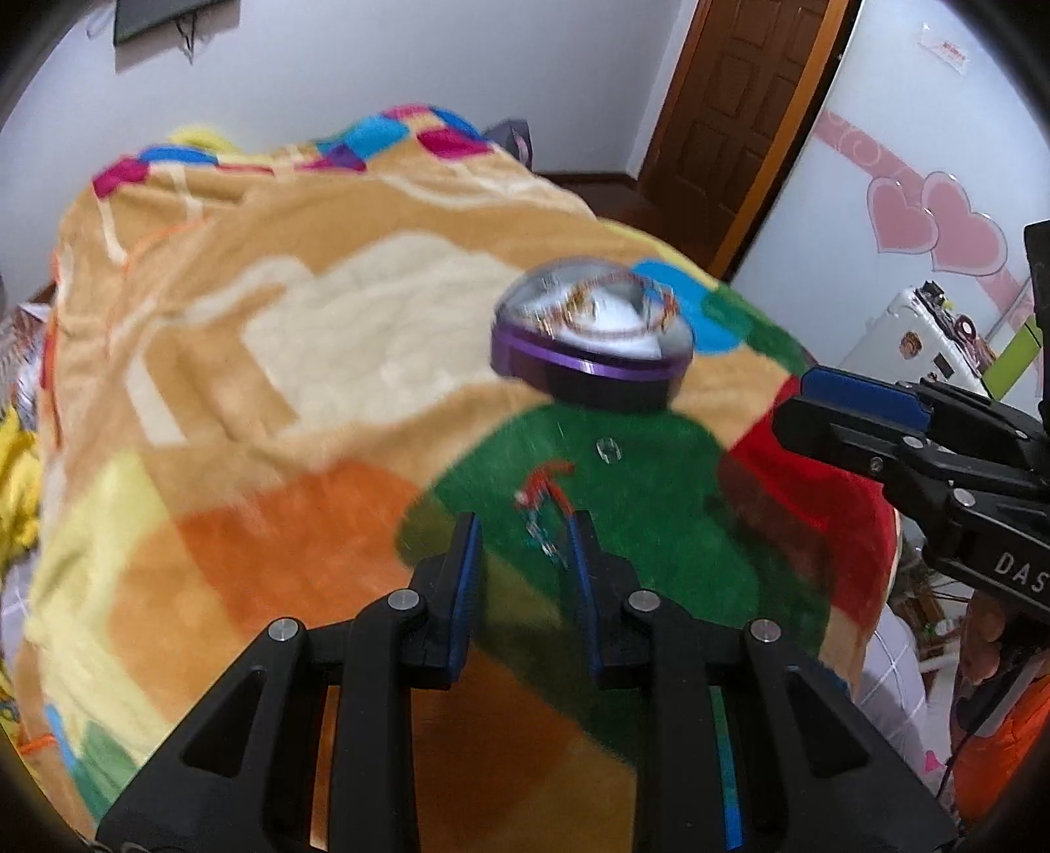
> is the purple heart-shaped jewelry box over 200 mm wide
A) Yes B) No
B
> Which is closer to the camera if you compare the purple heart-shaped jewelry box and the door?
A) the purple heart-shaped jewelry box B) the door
A
